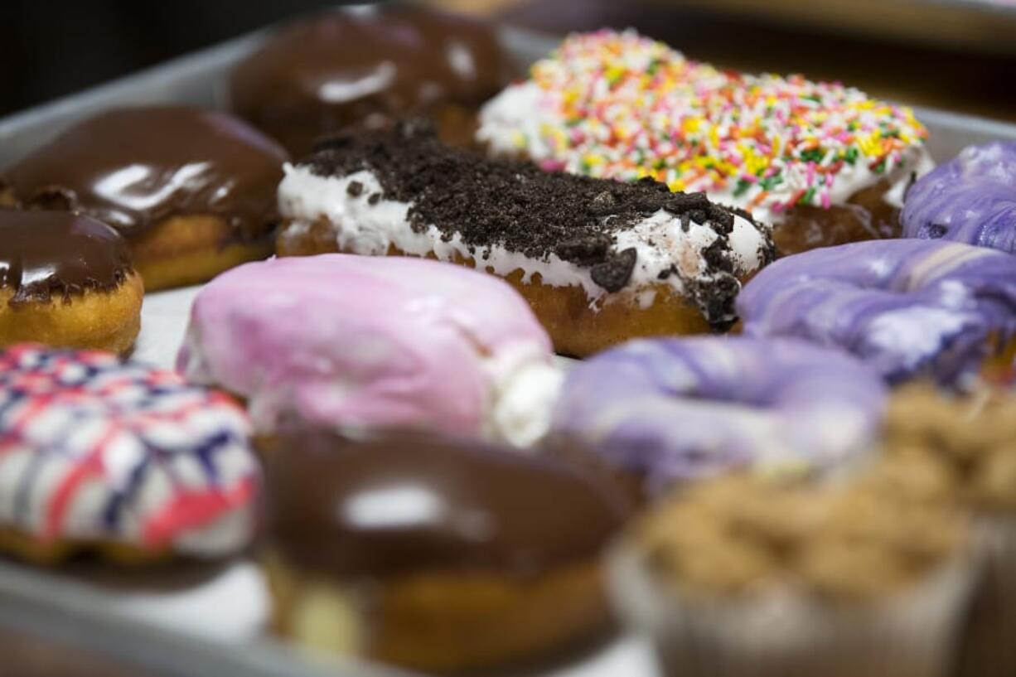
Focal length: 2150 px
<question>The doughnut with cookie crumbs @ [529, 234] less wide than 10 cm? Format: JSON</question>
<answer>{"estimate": true}</answer>
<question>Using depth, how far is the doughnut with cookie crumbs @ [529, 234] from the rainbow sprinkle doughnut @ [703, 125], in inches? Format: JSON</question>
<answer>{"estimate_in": 3.6}</answer>
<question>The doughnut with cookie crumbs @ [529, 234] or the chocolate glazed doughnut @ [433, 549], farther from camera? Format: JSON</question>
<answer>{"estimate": "doughnut with cookie crumbs"}</answer>
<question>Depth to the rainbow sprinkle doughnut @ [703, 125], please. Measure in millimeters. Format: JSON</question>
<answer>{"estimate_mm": 635}</answer>
